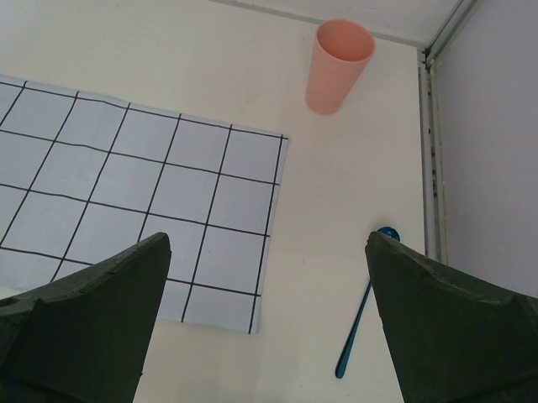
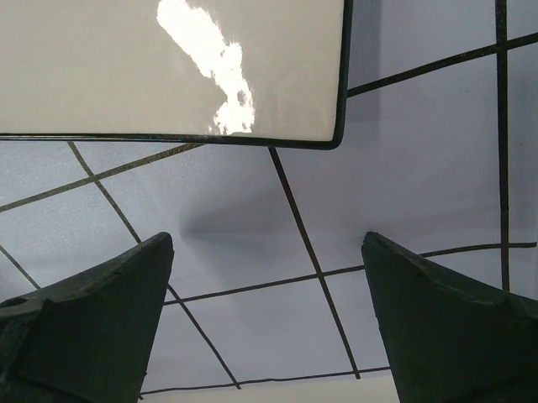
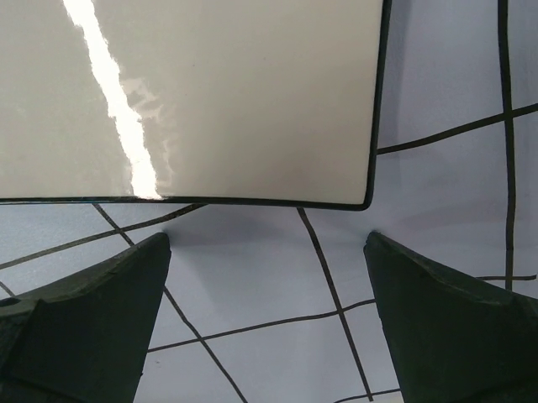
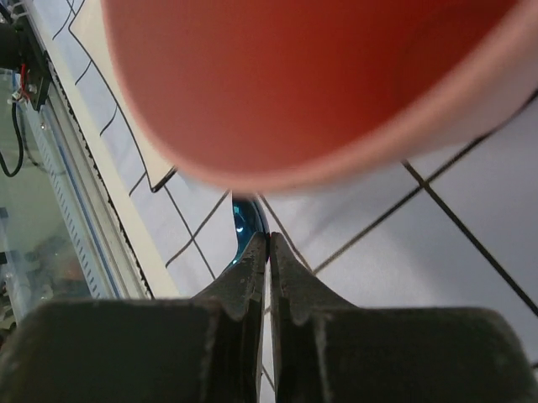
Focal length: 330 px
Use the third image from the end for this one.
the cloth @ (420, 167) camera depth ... 13 centimeters
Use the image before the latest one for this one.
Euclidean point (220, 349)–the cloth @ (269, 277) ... 7 centimeters
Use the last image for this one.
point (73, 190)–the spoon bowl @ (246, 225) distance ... 38 centimeters
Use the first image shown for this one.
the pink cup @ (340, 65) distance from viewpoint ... 45 centimeters
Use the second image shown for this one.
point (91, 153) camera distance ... 15 centimeters
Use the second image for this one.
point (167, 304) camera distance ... 19 centimeters
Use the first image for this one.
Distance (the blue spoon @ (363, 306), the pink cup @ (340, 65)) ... 33 centimeters
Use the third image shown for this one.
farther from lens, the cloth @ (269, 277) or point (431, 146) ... the cloth @ (269, 277)
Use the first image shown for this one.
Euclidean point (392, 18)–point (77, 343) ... 76 centimeters
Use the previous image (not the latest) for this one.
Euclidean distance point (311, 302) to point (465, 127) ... 11 centimeters
